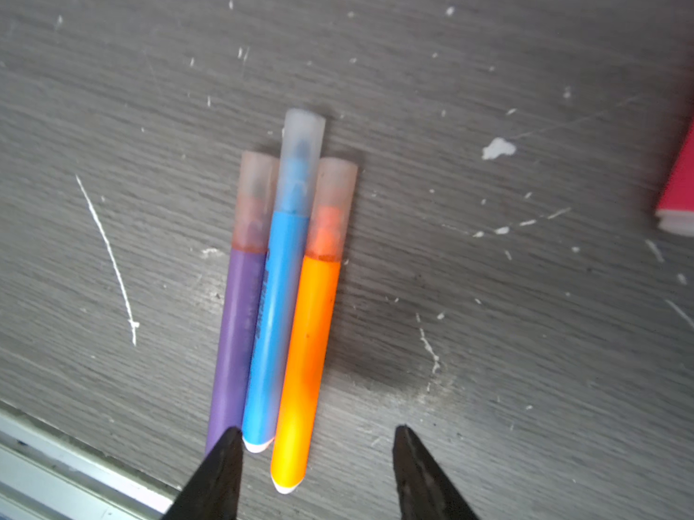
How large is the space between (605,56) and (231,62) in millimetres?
134

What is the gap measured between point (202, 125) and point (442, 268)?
0.113 m

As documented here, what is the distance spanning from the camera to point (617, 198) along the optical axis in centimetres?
11.8

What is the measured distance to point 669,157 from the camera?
0.114m

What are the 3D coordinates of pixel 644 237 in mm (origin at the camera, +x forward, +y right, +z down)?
(118, 104, -7)

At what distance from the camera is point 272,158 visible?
11.8 cm

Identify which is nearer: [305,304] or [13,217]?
[305,304]

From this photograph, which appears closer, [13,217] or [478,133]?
[478,133]

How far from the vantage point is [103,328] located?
5.79 inches

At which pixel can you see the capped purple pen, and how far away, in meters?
(238,328), 0.125 meters

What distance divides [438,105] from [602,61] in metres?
0.053

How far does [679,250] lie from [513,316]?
57mm

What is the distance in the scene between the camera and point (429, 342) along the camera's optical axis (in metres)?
0.131

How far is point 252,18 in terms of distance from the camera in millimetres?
122

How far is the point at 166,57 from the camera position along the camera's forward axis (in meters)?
0.127

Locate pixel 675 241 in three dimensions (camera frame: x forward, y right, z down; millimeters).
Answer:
(118, 113, -6)

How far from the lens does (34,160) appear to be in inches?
5.49
